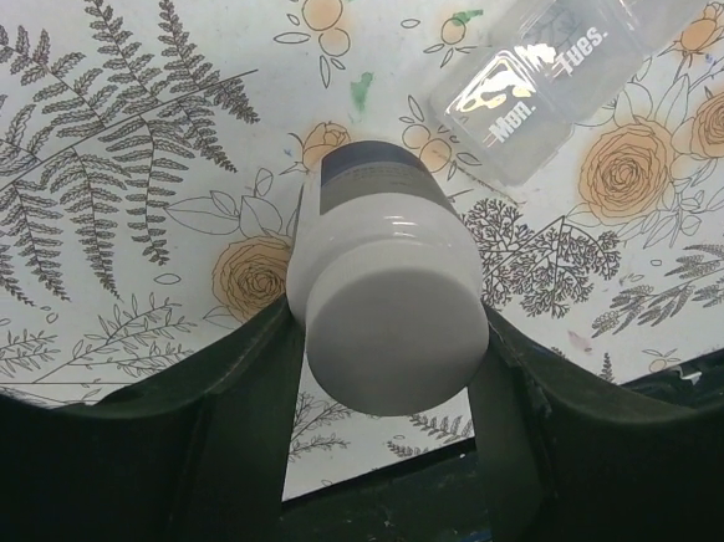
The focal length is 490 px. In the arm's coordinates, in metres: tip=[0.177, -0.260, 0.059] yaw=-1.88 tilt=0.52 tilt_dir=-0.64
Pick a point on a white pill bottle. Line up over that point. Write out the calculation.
White pill bottle: at (388, 306)
Where the gripper would land: (383, 308)
Gap right in the picture ≈ -0.007 m
Gap up in the picture ≈ 0.024 m
Picture right, in the arm's axes = (cos(yaw), sin(yaw)) = (cos(-1.88), sin(-1.88)) = (-0.304, -0.953)
Picture up, in the arm's axes = (-sin(yaw), cos(yaw)) = (0.953, -0.304)
Move = gap right × picture right + gap up × picture up = -0.007 × (-0.304, -0.953) + 0.024 × (0.953, -0.304) = (0.025, -0.001) m
Goal = tip + move = (0.177, -0.260) + (0.025, -0.001) = (0.202, -0.261) m
Distance to move = √(0.025² + (-0.001)²) = 0.025 m
Already lined up (within 0.02 m)? 0.025 ≥ 0.02, so no
